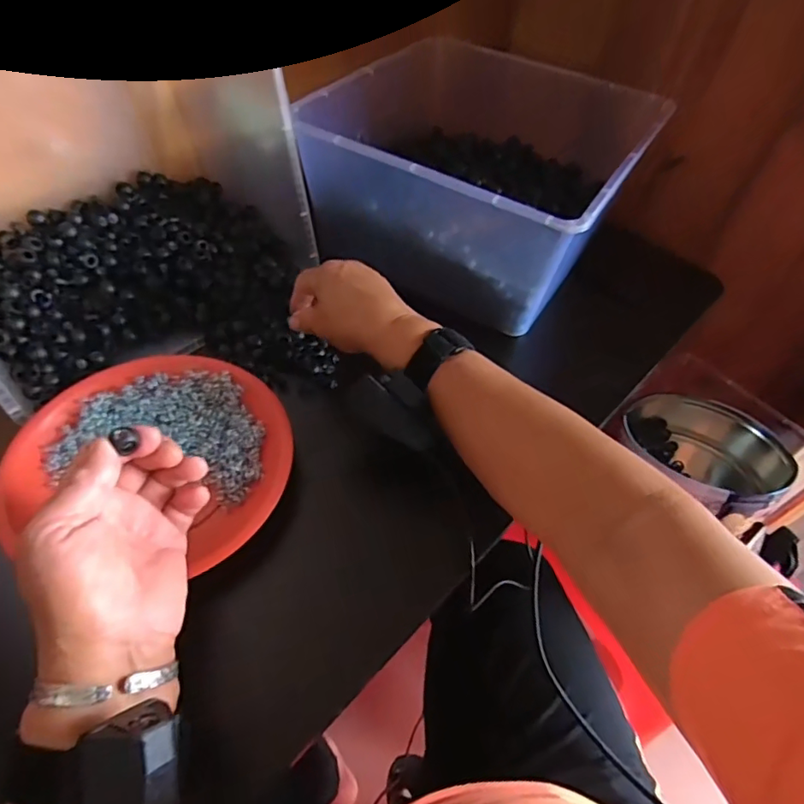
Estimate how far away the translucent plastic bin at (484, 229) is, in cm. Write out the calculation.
Edge pixels: (293, 104), (593, 232)
Real size ≈ 34.7 cm
Apparent size = √((593 − 293)² + (232 − 104)²) = 326 px
Focal length ≈ 530 px
Distance from the camera = focal length × real size ÷ apparent size = 530 × 34.7 ÷ 326 = 56.4 cm
